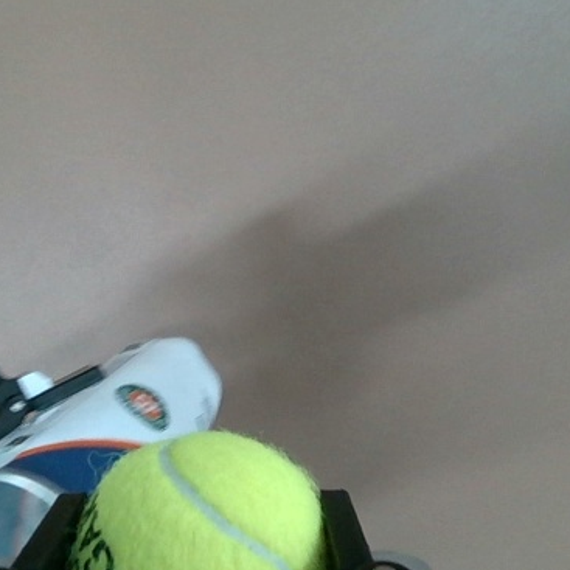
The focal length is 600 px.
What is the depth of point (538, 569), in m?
0.468
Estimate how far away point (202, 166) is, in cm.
43.9
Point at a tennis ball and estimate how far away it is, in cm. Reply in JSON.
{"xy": [199, 552], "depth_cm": 11.6}
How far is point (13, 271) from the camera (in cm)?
50.1
